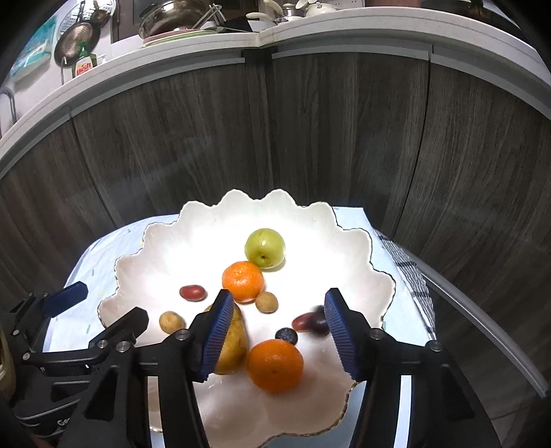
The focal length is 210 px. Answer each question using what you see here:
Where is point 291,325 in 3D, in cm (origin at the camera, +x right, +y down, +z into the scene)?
(1.3, 8.7, 19.4)

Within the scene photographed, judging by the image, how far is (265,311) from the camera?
8.13 inches

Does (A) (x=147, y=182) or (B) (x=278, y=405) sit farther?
(A) (x=147, y=182)

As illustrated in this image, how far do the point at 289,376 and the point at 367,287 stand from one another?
10.4cm

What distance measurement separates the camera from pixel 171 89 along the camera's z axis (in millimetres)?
310

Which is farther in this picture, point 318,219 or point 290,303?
point 318,219

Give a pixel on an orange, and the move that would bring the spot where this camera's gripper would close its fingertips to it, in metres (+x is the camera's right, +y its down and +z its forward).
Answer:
[274,365], offset (-0.004, 0.061, 0.010)

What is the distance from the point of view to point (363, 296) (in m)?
0.180

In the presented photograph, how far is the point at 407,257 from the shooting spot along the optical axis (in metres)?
0.263

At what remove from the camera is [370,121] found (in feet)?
0.889

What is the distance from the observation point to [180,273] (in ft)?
0.816

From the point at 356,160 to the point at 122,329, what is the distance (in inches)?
15.09

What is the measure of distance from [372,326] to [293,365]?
70 millimetres

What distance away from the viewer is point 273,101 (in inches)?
16.97

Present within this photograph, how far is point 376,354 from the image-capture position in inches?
2.52

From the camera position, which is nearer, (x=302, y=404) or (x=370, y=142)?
(x=302, y=404)

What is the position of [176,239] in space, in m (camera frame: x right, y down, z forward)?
(-0.133, 0.003, 0.254)

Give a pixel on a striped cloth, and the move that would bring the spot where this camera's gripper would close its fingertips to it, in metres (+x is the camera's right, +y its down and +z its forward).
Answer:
[413, 279], offset (0.175, 0.019, 0.102)

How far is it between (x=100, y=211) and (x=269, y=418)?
1.603 ft
